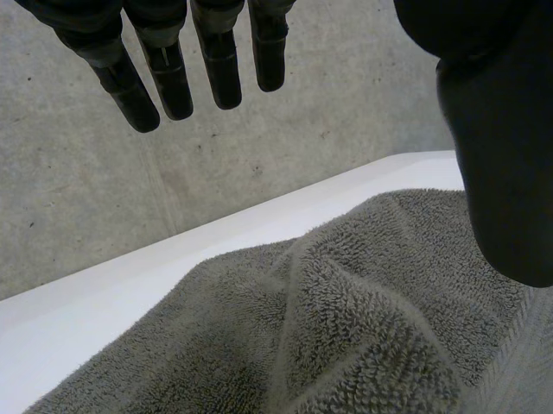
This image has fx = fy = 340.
Between the spot at (199, 70) and the spot at (121, 278), the one closer to the camera is the spot at (121, 278).
Between the spot at (128, 141) and the spot at (274, 202), the one closer to the camera is the spot at (128, 141).
The camera sees the spot at (94, 226) at a depth of 58.6 cm.
The depth of the spot at (351, 201) is 57.7 cm.
The camera sees the spot at (96, 271) at a depth of 55.0 cm.
distance from the spot at (351, 201) to the spot at (199, 70) is roughly 38.8 cm
